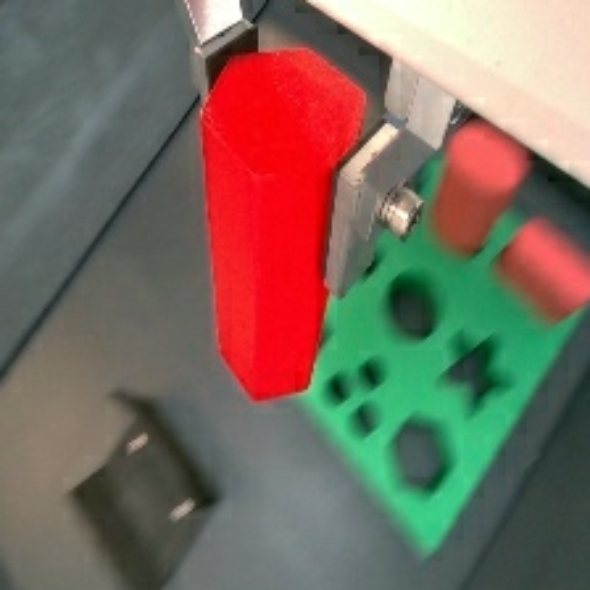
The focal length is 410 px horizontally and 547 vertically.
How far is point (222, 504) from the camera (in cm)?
43.1
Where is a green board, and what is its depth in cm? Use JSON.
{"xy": [438, 399], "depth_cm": 36.5}
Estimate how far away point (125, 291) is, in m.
0.509
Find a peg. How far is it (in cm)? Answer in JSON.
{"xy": [275, 227], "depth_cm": 13.1}
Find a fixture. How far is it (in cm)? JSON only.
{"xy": [143, 491], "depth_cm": 44.3}
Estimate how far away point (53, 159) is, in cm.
49.6
